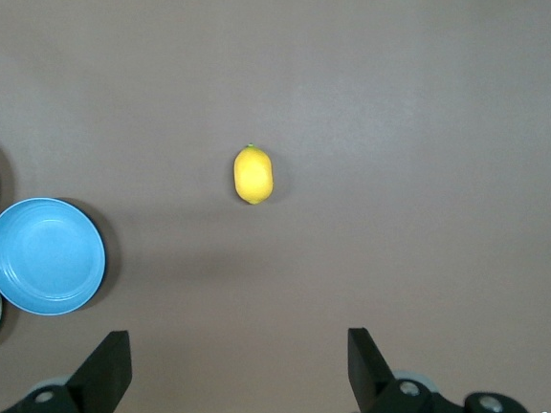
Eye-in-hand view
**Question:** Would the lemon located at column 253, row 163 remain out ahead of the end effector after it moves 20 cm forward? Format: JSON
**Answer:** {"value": true}

